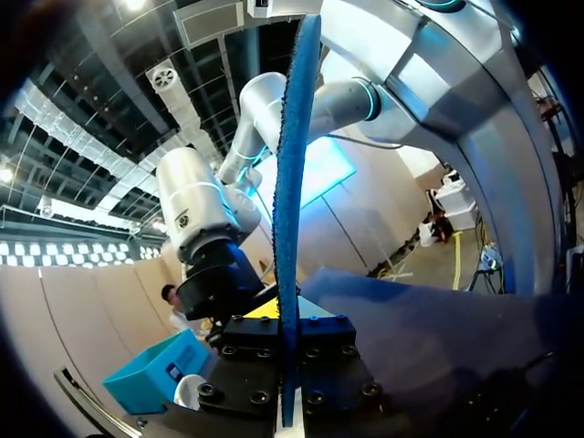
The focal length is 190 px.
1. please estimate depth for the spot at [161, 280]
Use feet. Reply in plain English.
The range from the camera to the spot at [161, 280] is 8 feet.
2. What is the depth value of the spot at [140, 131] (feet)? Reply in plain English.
From where the picture was taken, the spot at [140, 131] is about 11 feet away.
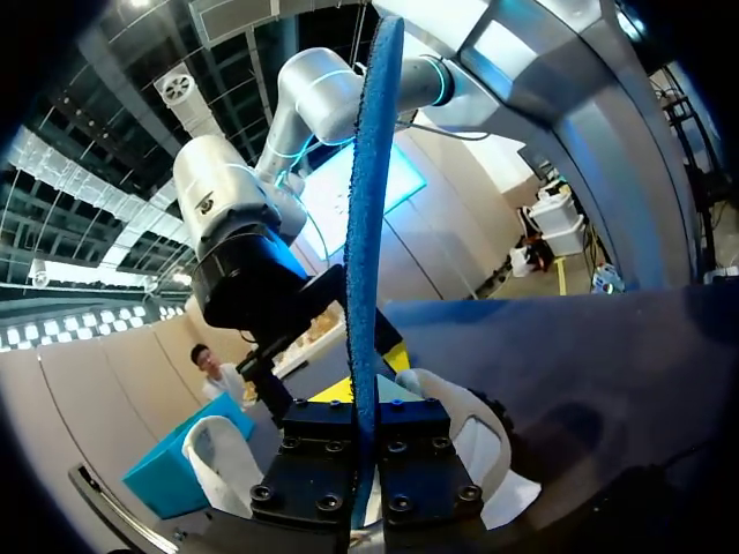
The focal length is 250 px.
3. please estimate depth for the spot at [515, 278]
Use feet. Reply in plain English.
The range from the camera to the spot at [515, 278] is 7 feet.
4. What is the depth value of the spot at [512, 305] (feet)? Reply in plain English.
From where the picture was taken, the spot at [512, 305] is about 1 foot away.
